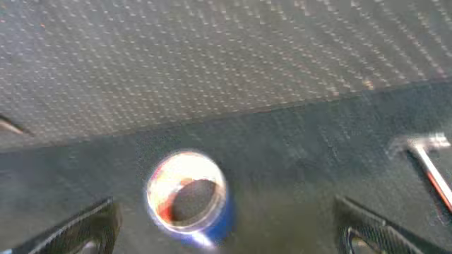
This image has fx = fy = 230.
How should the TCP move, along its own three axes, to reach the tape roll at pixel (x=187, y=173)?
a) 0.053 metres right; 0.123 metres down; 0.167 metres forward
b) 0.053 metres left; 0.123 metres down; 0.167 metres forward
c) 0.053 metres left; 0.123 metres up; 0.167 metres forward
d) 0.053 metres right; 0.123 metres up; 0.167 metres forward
b
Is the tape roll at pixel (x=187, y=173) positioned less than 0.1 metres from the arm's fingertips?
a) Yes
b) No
b
